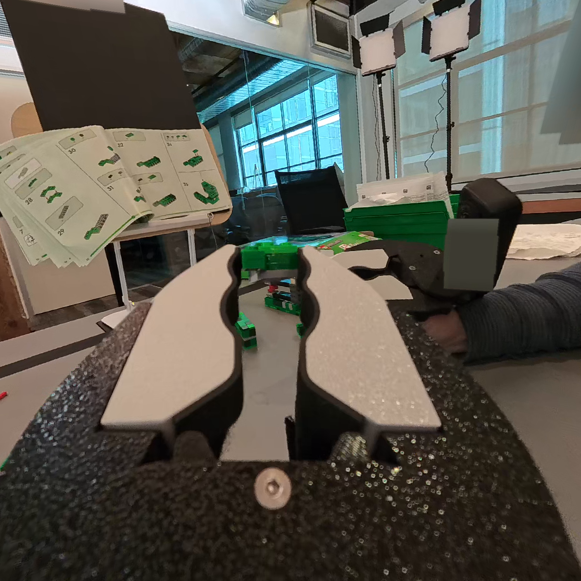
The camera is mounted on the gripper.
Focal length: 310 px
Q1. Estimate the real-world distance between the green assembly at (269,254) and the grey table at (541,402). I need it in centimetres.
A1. ~26.1 cm

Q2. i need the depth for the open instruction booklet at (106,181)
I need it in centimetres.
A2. ~44.1 cm

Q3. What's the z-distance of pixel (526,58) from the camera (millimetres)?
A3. ~3309 mm

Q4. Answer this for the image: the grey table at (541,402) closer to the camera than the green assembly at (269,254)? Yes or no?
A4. no

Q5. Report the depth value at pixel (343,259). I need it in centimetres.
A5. ~29.3 cm

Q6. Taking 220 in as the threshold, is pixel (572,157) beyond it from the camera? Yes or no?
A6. no

